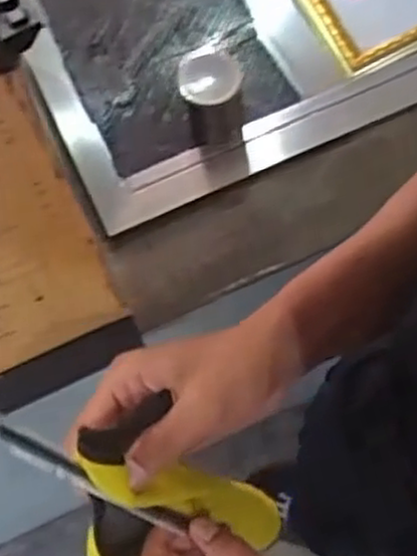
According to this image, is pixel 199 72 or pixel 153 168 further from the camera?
pixel 153 168

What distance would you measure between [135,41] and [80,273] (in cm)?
41.5

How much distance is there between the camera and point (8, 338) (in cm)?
64.2

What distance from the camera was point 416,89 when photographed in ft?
2.83

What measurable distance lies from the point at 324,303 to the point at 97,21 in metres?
0.63

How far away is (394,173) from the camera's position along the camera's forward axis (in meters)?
0.84

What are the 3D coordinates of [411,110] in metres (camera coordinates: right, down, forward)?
(0.233, -0.193, 0.857)

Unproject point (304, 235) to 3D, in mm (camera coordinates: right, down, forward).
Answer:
(108, -47, 831)

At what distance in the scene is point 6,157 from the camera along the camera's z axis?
0.53m

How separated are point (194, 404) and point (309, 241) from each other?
0.45 m

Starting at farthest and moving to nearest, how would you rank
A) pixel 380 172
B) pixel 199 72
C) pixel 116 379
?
pixel 380 172, pixel 199 72, pixel 116 379

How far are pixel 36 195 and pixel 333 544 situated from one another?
3.815 ft

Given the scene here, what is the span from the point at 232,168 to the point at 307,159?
0.285 feet

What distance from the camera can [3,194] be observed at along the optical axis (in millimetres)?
546

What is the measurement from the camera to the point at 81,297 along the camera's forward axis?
64.4 centimetres

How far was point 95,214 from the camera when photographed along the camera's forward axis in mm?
826

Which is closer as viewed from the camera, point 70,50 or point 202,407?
point 202,407

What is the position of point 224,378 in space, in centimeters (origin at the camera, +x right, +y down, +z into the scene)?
(0.9, 5.6, 41.2)

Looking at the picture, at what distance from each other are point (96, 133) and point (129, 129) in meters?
0.04

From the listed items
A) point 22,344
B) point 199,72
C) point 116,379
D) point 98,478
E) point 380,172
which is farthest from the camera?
point 380,172

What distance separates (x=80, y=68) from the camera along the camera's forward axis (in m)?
0.91

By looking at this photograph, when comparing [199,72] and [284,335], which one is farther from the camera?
[199,72]

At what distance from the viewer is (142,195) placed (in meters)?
0.84
